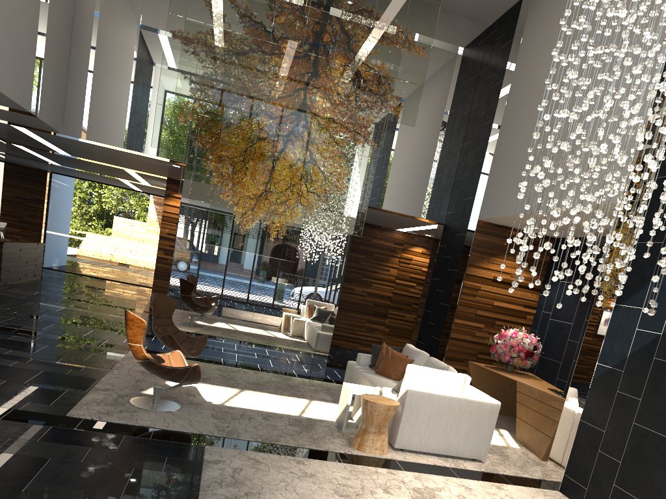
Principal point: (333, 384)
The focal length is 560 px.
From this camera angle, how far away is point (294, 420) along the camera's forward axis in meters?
6.08

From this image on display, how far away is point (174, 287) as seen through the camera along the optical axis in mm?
9078

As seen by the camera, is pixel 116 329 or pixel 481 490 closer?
pixel 481 490

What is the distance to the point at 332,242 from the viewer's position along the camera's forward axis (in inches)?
368

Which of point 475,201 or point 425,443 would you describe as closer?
point 425,443

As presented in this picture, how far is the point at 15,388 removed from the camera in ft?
17.2

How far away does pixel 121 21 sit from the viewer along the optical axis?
810 cm

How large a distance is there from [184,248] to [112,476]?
233 inches

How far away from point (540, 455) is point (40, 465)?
521cm

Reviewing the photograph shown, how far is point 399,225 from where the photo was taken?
37.6 ft

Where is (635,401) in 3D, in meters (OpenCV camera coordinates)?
(2.54, 0.15, 4.70)

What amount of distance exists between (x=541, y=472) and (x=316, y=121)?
18.7 ft

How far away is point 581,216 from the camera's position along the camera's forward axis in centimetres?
639

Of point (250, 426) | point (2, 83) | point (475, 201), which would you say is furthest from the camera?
point (475, 201)

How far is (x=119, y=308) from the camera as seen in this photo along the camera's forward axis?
1183cm

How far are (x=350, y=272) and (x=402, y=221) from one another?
2123 mm

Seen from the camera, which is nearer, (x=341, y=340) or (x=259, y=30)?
(x=259, y=30)

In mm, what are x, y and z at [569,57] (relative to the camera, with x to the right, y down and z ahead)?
(1547, -2139, 3669)

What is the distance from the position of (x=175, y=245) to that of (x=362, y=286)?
4.83m

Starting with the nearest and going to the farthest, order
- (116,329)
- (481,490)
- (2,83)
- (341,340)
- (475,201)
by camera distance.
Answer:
(481,490), (2,83), (475,201), (116,329), (341,340)

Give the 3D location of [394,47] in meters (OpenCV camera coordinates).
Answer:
(0.87, -4.79, 7.98)

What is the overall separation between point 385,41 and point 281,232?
3.03m

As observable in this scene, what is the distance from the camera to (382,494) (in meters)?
4.48
